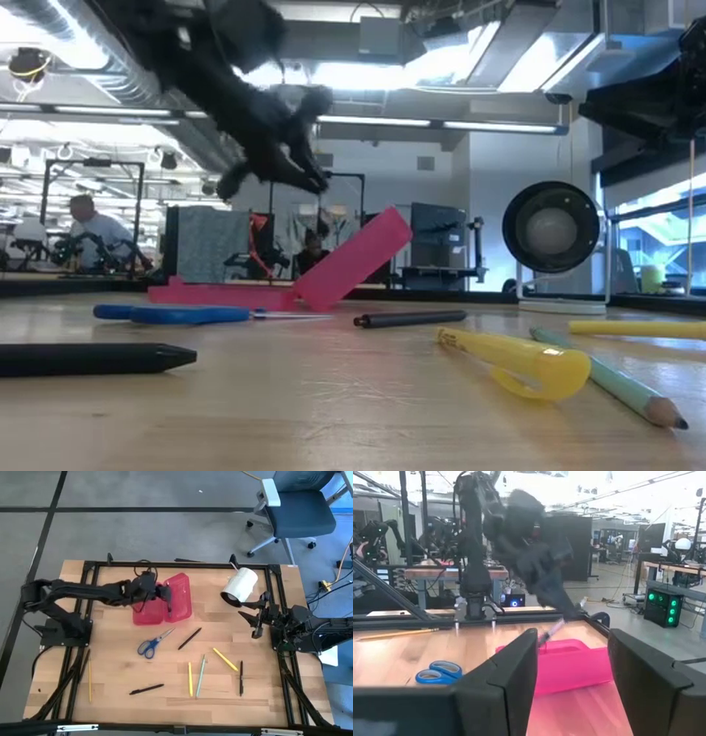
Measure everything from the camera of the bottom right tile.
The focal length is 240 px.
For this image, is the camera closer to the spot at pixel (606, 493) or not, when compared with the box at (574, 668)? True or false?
false

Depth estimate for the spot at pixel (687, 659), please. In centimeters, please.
244.5

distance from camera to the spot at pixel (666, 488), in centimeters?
435.6

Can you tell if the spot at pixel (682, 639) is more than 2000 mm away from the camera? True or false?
true

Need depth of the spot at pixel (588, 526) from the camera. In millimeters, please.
4926

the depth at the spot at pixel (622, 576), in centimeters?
502.8

